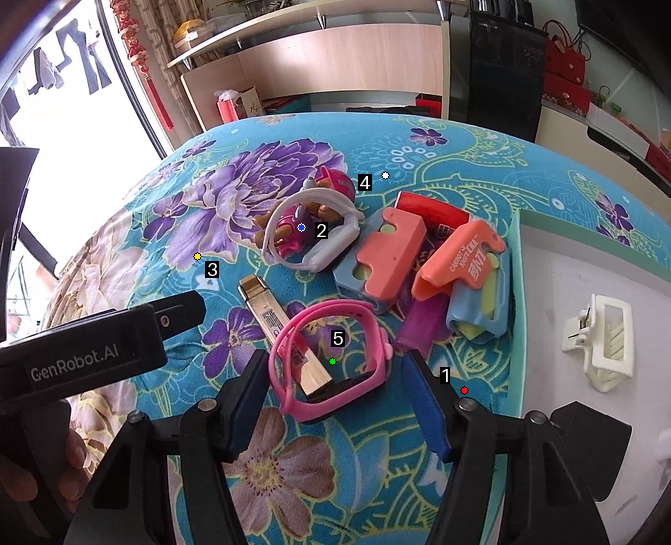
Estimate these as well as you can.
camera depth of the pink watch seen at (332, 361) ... 5.3 inches.
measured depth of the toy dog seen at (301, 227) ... 6.6 inches.
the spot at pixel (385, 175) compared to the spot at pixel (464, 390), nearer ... The spot at pixel (464, 390).
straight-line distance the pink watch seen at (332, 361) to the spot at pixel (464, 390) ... 2.8 inches.
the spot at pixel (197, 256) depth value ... 7.7 inches.
